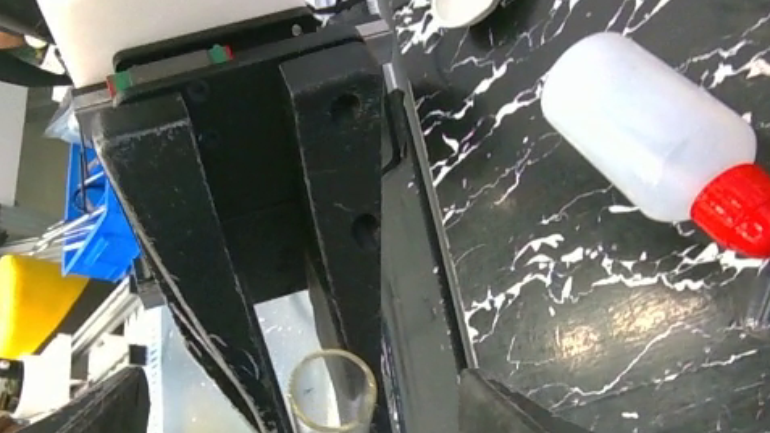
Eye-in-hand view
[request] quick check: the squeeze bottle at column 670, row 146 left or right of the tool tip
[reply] right
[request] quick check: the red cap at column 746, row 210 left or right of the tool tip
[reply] right
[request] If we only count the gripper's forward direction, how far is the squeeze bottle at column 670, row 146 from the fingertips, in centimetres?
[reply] 16.4 centimetres
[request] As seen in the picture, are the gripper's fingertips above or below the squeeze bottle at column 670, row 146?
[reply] below
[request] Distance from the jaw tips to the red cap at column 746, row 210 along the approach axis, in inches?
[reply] 4.9 inches
